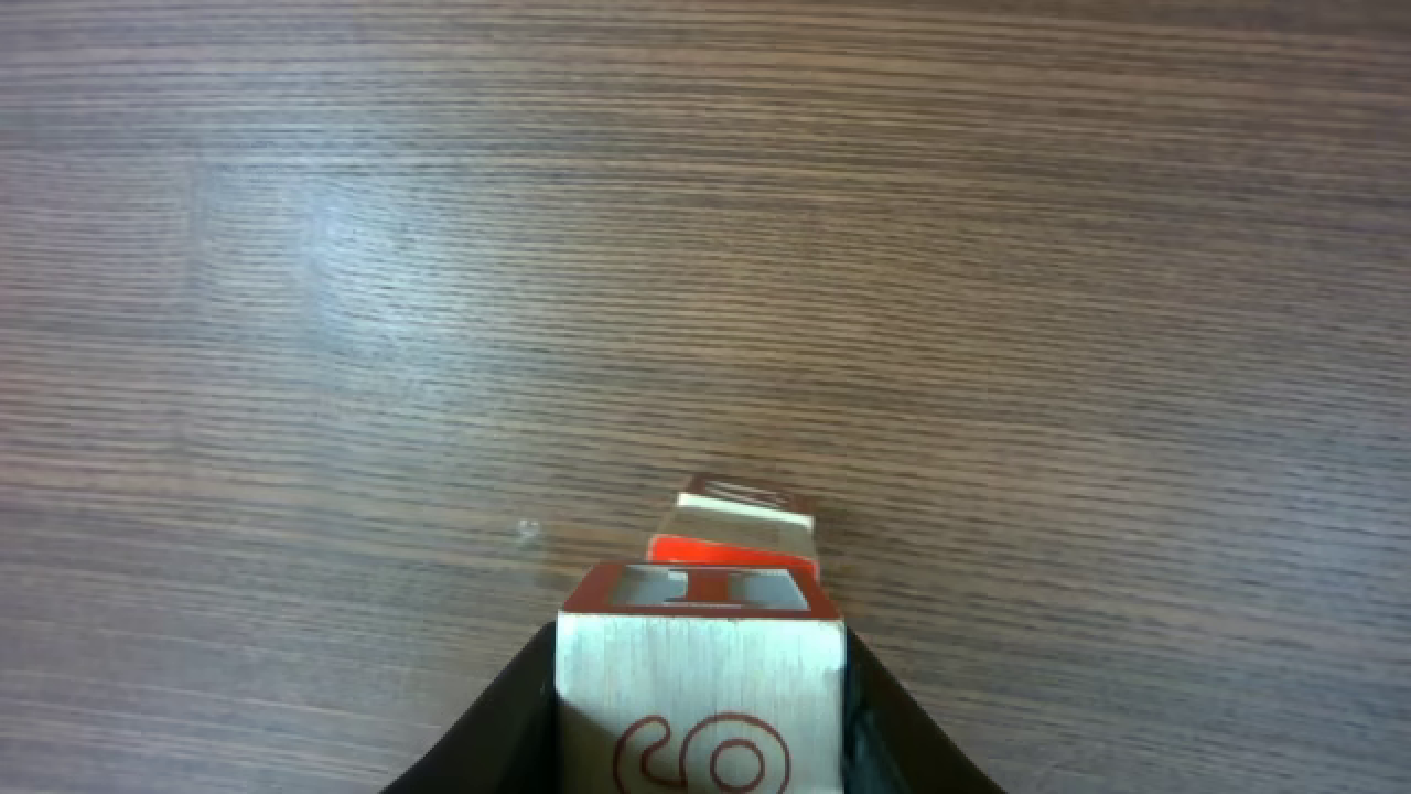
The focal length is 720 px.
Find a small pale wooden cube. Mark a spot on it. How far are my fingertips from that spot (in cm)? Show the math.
Where the fingertips would meet: pixel (697, 657), depth ~ 9.5 cm
Small pale wooden cube: pixel (702, 647), depth ~ 7.6 cm
Ahead = object depth - fingertip depth = 7.6 - 9.5 = -1.9 cm
Right of the fingertips ~ 0.1 cm
Down from the fingertips ~ -0.8 cm
Distance = sqrt(ahead**2 + right**2 + down**2) = sqrt((-1.9)**2 + 0.1**2 + (-0.8)**2) = 2.1 cm
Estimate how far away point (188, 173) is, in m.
0.201
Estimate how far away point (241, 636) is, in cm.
20.0
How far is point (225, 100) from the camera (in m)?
0.200
